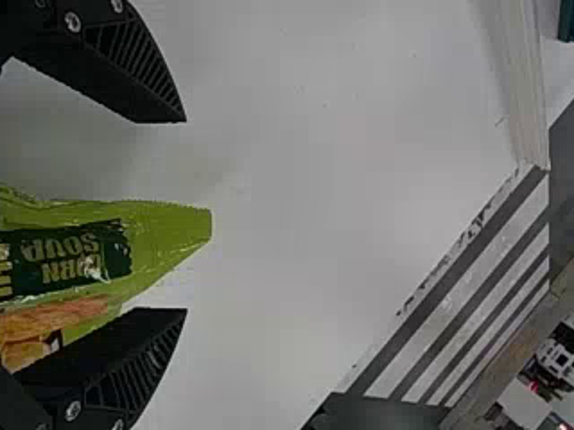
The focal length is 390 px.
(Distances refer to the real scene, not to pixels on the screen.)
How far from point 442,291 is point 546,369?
7.113 metres

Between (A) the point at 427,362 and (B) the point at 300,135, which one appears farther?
(A) the point at 427,362

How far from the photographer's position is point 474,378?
532.3 centimetres

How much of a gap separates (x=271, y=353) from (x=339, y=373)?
0.605 feet

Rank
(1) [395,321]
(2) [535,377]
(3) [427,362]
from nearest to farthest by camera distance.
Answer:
1. (1) [395,321]
2. (3) [427,362]
3. (2) [535,377]

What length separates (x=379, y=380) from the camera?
298.6cm

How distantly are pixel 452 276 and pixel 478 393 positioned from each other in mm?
4073

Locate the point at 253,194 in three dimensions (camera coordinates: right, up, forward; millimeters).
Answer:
(-25, 16, 305)

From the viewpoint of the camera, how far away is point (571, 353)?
23.261 feet

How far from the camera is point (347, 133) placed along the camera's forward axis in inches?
12.95

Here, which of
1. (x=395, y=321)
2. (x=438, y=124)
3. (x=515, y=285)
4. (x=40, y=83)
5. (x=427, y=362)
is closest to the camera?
(x=40, y=83)

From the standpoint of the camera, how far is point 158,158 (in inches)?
9.72

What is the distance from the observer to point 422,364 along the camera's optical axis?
3437 millimetres

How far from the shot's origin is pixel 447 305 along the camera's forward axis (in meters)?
3.017

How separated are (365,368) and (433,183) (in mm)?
2523

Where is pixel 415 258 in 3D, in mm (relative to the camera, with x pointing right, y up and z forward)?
(177, -61, 523)

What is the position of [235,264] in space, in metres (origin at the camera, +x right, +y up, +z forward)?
(-0.042, -0.041, 0.332)

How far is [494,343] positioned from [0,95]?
5.809 metres

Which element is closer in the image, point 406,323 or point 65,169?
point 65,169

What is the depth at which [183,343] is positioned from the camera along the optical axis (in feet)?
1.132

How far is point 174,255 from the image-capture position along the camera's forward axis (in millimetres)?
218
